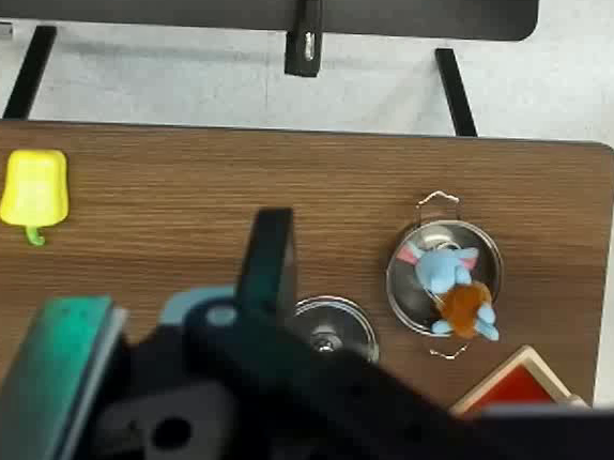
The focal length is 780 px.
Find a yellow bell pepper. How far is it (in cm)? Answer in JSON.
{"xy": [36, 188], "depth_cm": 60.5}
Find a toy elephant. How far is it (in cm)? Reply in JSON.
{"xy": [457, 289], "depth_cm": 66.1}
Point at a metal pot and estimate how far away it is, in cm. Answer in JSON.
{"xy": [410, 296], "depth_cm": 68.0}
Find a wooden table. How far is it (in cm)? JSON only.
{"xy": [154, 223], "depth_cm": 64.1}
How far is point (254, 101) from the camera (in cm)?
141.8
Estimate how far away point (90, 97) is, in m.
1.377
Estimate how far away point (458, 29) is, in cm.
64.5
